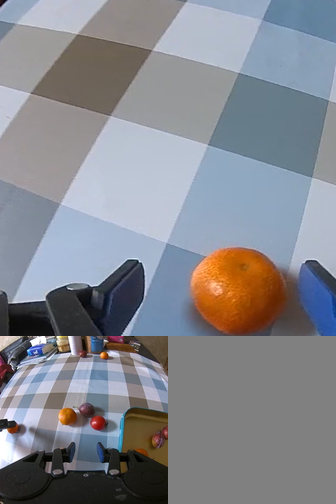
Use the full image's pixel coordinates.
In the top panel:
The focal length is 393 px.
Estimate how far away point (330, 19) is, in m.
0.307
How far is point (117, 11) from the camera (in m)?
0.289
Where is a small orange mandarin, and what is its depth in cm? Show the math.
Pixel: (237, 289)
Edges: (206, 322), (270, 259)
Size in pixels = sqrt((270 - 206)^2 + (322 - 259)^2) = 90 px
True size: about 3.9 cm
Distance = focal length * true size / size in pixels = 393 * 3.9 / 90 = 17.0 cm
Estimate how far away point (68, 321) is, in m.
0.080
